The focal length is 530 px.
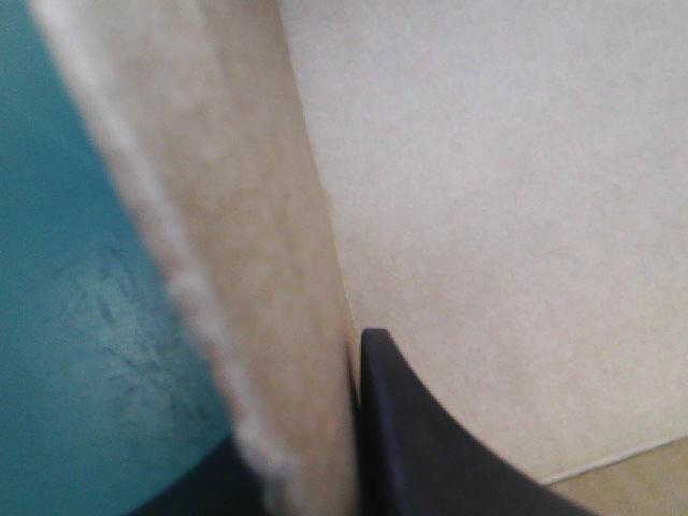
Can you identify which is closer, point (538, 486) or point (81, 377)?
point (538, 486)

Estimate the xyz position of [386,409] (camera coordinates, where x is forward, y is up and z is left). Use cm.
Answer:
(8.4, -2.8, -0.7)

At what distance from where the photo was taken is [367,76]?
0.511 feet

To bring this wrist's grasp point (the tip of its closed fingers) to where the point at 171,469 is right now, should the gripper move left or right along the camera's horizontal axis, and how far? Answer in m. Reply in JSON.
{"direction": "left", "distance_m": 0.058}

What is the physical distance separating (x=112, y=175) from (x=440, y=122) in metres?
0.099

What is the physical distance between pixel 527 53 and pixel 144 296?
0.448 ft

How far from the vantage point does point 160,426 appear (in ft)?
0.577

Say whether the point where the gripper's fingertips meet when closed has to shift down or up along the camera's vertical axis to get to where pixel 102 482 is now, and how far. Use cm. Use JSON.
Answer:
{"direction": "down", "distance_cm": 5.2}

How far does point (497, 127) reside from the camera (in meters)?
0.160

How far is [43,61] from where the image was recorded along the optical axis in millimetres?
152

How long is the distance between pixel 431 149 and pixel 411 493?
0.115 metres

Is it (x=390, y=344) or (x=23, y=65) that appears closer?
(x=390, y=344)

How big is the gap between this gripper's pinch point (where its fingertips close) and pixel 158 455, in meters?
0.095

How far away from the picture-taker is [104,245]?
16.3cm

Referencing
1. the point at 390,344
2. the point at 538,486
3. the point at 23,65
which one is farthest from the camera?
the point at 23,65

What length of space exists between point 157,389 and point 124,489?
0.038 meters

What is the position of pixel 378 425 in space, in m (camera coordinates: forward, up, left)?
(0.083, -0.030, -0.006)

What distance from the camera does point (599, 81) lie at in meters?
0.158

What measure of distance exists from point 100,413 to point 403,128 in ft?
0.436

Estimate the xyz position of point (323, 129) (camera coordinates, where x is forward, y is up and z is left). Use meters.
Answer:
(0.159, 0.031, 0.005)

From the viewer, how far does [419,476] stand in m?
0.065

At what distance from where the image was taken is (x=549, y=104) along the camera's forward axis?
159 mm

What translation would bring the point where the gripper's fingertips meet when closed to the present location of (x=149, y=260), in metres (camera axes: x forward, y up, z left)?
(0.044, 0.023, 0.060)

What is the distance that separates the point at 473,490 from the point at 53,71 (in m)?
0.152

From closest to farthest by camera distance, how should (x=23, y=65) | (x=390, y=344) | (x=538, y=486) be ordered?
(x=538, y=486), (x=390, y=344), (x=23, y=65)

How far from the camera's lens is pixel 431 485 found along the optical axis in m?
0.063
